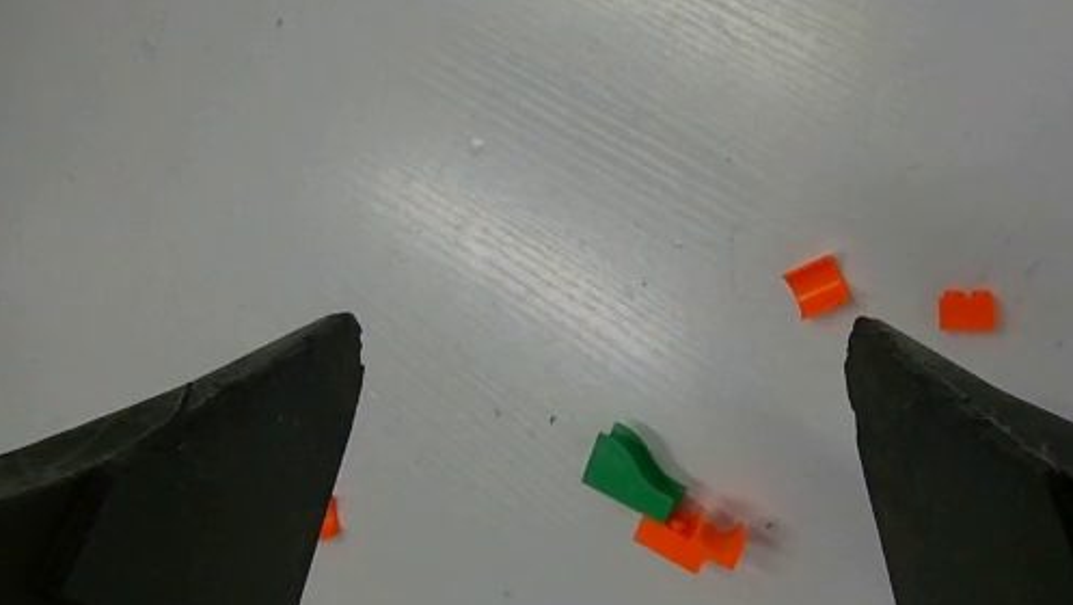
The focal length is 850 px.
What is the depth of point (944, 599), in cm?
10.2
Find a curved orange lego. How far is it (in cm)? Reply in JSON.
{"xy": [687, 539], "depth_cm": 27.3}
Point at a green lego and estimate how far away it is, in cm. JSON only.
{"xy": [620, 472], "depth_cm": 28.3}
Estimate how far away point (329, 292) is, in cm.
34.3
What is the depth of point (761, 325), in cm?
27.9
